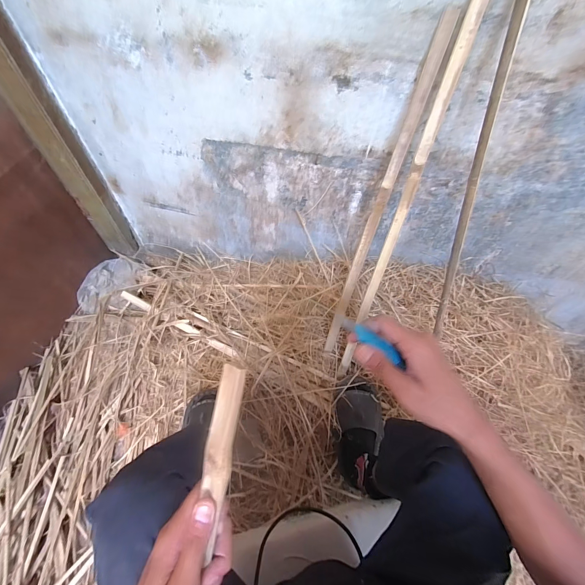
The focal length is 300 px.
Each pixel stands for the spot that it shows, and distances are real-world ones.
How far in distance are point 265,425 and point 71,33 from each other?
1.041m

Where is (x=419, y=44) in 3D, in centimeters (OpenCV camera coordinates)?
(22.2, -43.5, 52.1)

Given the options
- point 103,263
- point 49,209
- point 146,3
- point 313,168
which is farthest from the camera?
point 103,263

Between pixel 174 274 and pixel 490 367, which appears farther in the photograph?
pixel 174 274

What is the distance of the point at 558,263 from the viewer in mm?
812

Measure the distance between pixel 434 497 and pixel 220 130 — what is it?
842 millimetres

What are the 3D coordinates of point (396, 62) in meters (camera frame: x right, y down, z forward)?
(0.192, -0.426, 0.549)

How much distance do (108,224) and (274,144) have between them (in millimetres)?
712

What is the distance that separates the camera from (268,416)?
85.9 cm

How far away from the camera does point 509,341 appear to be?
0.768 metres

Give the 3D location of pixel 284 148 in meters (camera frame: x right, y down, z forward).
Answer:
(-0.023, -0.360, 0.737)

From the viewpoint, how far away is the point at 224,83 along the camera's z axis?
0.642 m

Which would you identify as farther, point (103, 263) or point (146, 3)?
point (103, 263)

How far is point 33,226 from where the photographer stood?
2.844 ft

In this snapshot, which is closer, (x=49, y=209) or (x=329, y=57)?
(x=329, y=57)

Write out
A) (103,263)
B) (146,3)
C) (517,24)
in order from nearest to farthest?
(517,24), (146,3), (103,263)

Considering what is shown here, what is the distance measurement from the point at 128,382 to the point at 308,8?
1034 millimetres

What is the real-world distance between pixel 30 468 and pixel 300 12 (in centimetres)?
120.0

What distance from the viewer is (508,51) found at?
0.447 m

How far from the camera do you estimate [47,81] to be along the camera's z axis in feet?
2.339

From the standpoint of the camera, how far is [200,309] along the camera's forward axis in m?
0.992

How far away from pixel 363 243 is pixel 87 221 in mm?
978

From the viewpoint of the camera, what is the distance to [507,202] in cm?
71.4
